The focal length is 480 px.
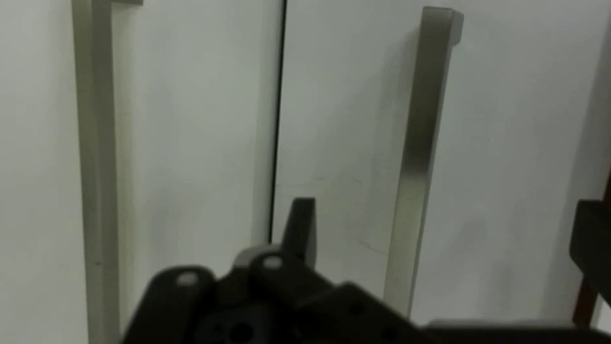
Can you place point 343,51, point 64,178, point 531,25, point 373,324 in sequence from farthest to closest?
point 64,178
point 343,51
point 531,25
point 373,324

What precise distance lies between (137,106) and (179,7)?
2.58 inches

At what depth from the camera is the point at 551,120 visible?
0.661ft

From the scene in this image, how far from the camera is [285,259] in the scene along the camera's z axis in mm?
119

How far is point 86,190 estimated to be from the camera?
0.932ft

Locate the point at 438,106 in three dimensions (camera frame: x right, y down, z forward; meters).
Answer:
(0.056, -0.028, 0.196)

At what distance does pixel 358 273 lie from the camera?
0.869 feet

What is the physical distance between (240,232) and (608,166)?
0.645 ft

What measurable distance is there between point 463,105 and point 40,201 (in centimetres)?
29.3

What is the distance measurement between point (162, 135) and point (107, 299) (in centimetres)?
10.4

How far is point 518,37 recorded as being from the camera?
202 millimetres

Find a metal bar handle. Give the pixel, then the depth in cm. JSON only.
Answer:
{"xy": [417, 161], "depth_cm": 20.4}

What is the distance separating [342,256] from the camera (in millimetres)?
265

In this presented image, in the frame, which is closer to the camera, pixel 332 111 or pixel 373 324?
pixel 373 324

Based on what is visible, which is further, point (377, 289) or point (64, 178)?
point (64, 178)

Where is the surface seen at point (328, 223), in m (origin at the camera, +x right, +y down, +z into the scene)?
(0.013, 0.028, 0.262)

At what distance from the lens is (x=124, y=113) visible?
29.7 centimetres

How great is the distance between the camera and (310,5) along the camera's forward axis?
0.800ft
